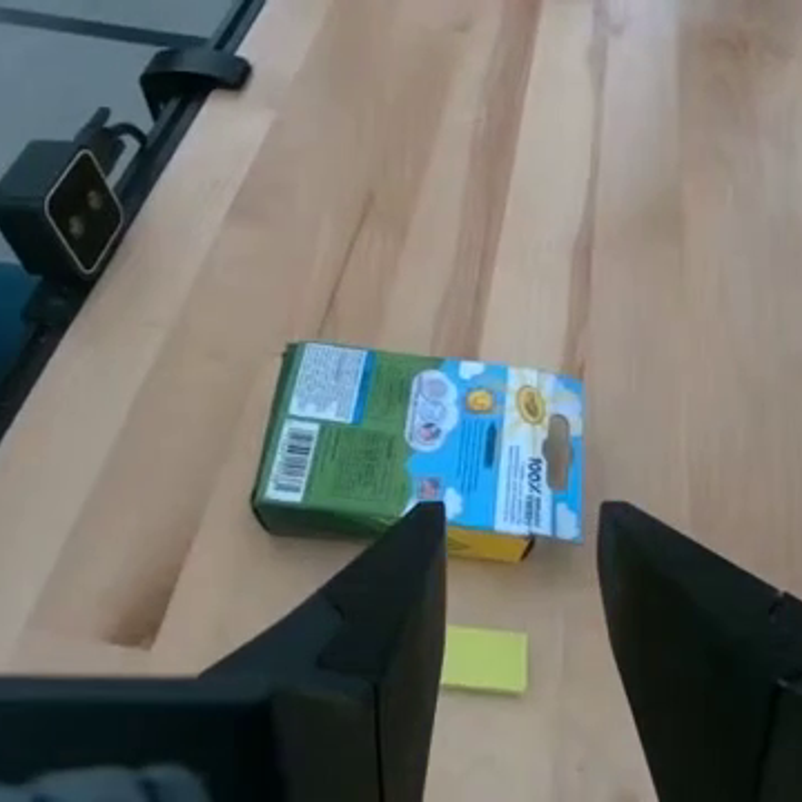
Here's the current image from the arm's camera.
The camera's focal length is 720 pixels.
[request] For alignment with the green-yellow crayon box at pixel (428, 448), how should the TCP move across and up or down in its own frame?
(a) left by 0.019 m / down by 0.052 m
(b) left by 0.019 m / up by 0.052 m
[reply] (a) left by 0.019 m / down by 0.052 m
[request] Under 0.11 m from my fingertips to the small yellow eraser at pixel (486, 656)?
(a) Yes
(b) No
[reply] (b) No
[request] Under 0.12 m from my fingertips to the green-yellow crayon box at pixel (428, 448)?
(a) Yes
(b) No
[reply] (b) No
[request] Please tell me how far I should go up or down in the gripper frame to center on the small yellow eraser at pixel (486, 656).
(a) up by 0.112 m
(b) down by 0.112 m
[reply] (b) down by 0.112 m
